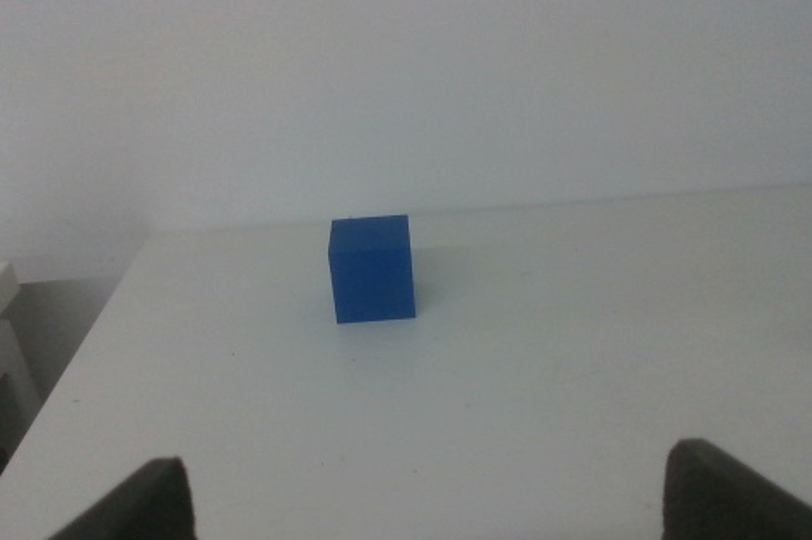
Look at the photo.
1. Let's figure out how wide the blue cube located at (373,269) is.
Around 50 mm
